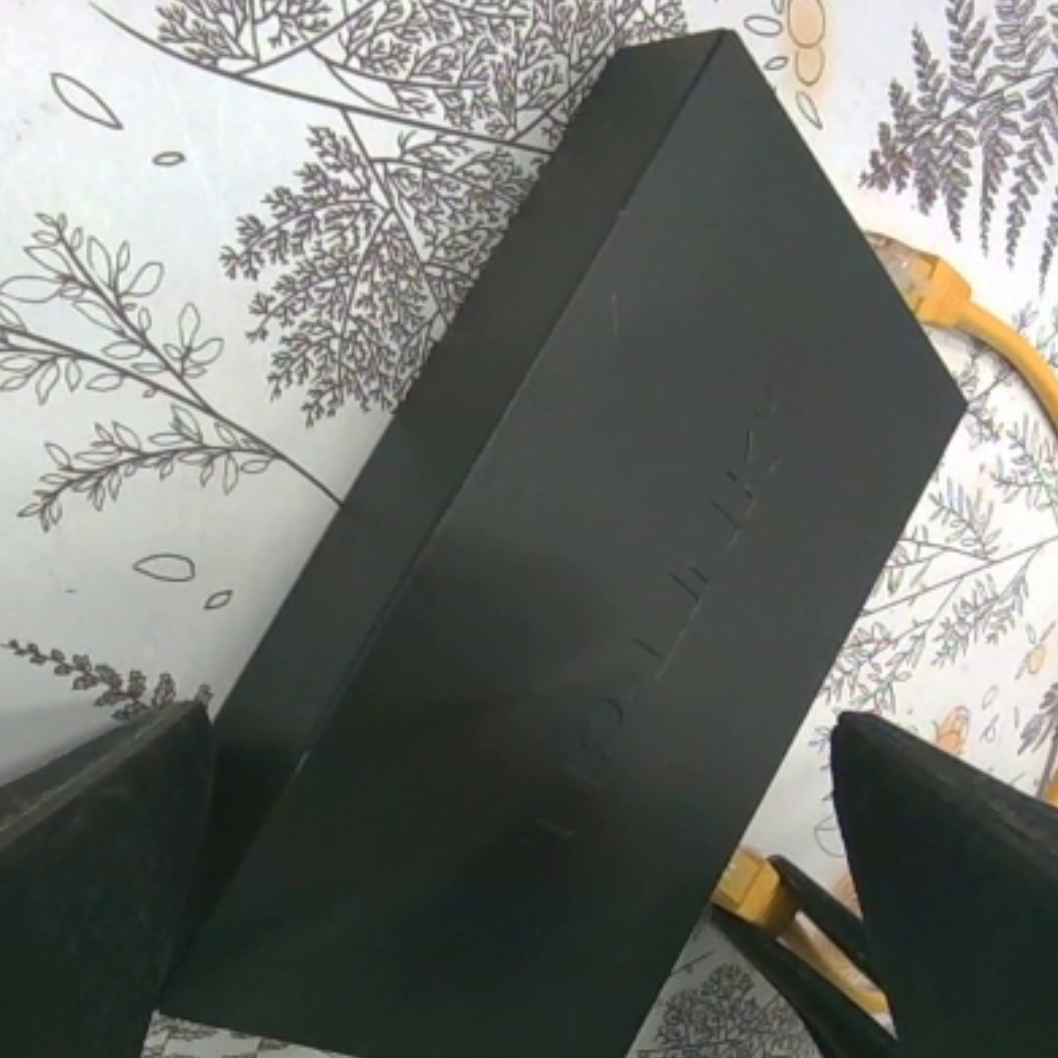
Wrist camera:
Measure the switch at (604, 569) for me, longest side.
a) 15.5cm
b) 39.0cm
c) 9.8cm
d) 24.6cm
a

